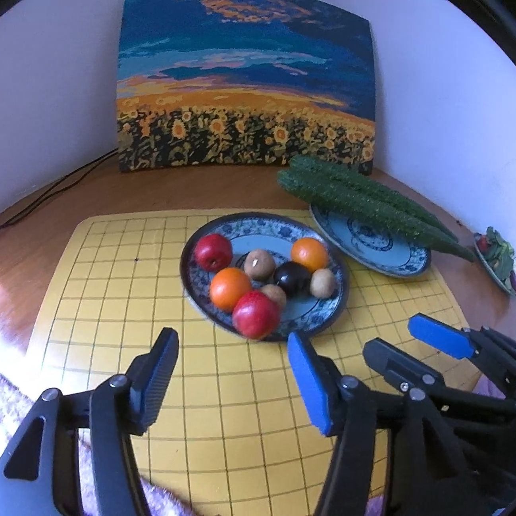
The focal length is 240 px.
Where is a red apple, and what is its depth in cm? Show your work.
Location: (214, 249)
Opposite edges: (195, 257), (232, 248)
Size in the image = √((232 - 195)² + (257 - 248)²) = 38 px
True size ≈ 3.1 cm
Distance = focal length · true size / size in the image = 240 · 3.1 / 38 = 19.6 cm
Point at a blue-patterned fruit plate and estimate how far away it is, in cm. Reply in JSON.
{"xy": [388, 255], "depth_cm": 24.6}
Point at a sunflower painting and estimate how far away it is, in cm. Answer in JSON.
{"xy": [220, 81], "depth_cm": 30.9}
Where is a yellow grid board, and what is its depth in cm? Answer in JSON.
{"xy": [233, 443], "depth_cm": 12.4}
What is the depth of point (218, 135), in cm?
35.6
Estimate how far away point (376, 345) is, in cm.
11.5
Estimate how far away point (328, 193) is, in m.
0.244
